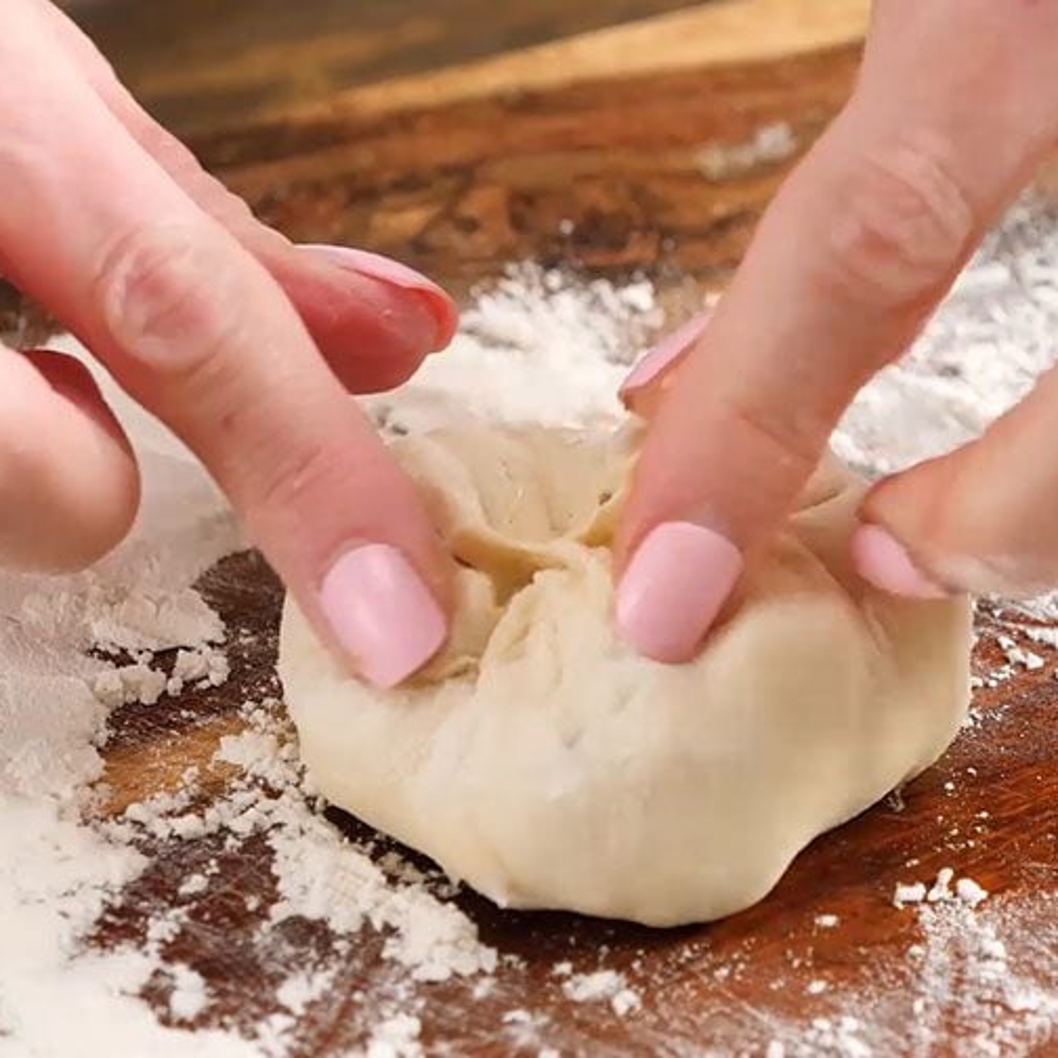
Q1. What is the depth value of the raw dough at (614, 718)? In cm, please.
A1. 28.6 cm

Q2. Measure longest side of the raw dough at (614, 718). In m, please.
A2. 0.073 m

